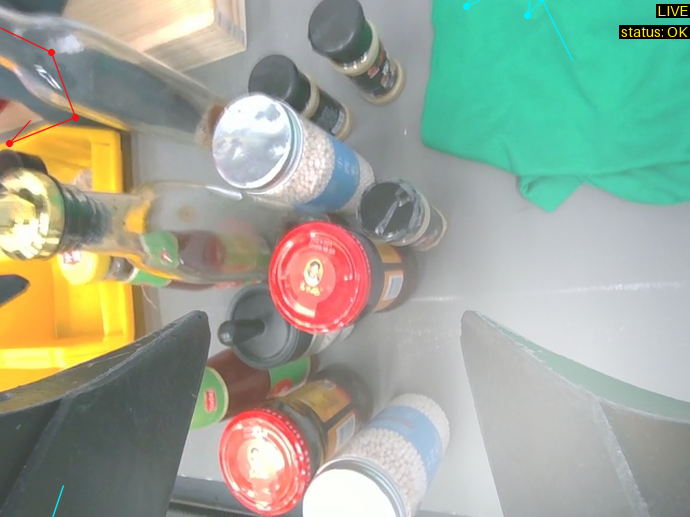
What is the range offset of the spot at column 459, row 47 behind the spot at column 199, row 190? About 11 centimeters.
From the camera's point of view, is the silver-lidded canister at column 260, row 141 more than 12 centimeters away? Yep.
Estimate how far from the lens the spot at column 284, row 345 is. About 29 centimeters.
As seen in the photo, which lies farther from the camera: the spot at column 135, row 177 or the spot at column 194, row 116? The spot at column 135, row 177.
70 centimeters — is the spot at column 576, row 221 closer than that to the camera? Yep.
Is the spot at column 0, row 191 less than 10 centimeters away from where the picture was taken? Nope.
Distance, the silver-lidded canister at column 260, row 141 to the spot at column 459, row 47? About 19 centimeters.
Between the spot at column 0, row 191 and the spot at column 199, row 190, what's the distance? About 9 centimeters.
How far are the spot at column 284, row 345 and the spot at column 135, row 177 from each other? About 33 centimeters.
